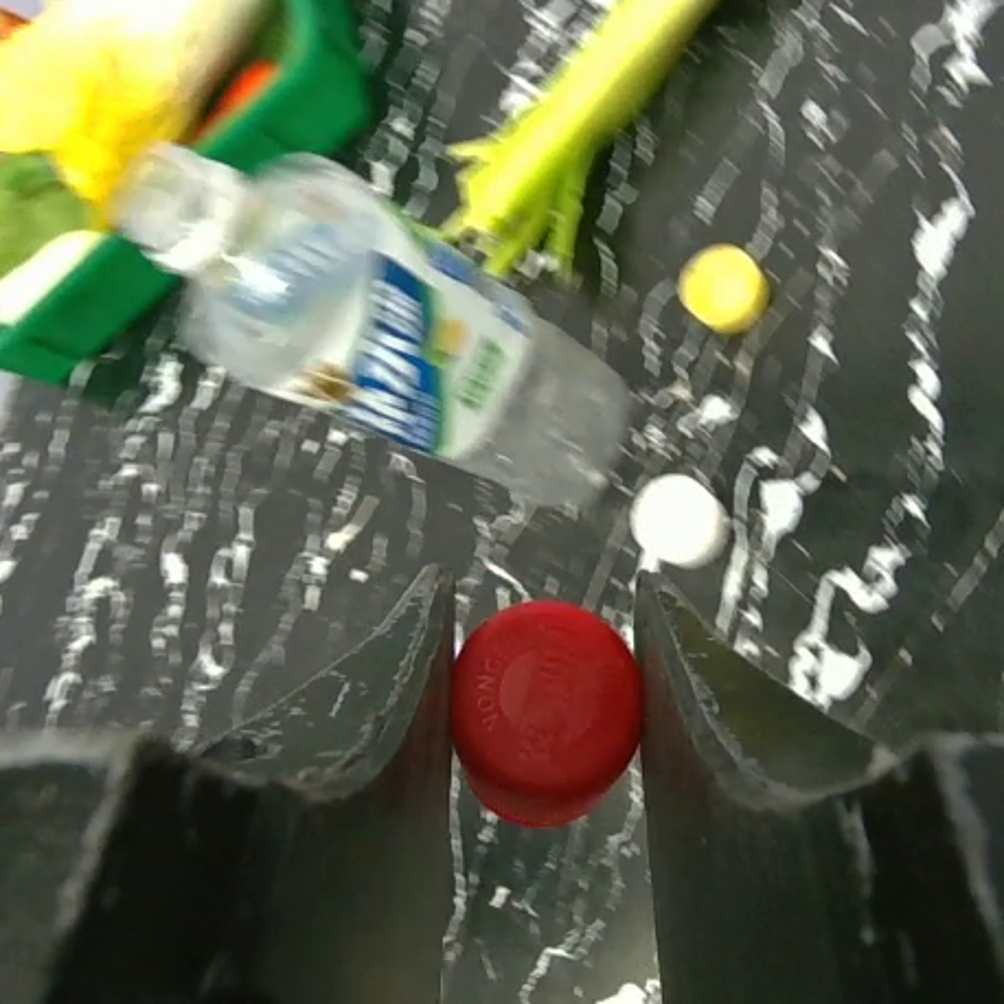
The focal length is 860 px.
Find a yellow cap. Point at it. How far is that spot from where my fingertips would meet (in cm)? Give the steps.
Where the fingertips would meet: at (555, 599), depth ≈ 14.9 cm
Yellow cap: at (722, 283), depth ≈ 33.5 cm
Forward = object depth - fingertip depth = 33.5 - 14.9 = 18.6 cm
Right of the fingertips ≈ 6.3 cm
Down from the fingertips ≈ -9.9 cm
Straight-line distance = √(forward² + right² + down²) = √(18.6² + 6.3² + (-9.9)²) = 22.0 cm
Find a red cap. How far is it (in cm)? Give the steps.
Position in the image: (546, 706)
Opposite edges: (546, 601), (546, 827)
Apparent size = 827 - 601 = 226 px
True size ≈ 3.2 cm
Depth = focal length · true size / apparent size = 860 · 3.2 / 226 = 12.2 cm
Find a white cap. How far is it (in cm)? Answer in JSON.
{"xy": [680, 518], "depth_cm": 31.7}
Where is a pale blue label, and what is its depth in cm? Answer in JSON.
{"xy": [382, 349], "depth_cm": 24.7}
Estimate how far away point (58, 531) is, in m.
0.597
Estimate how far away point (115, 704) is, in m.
0.499
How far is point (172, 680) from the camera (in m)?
0.475
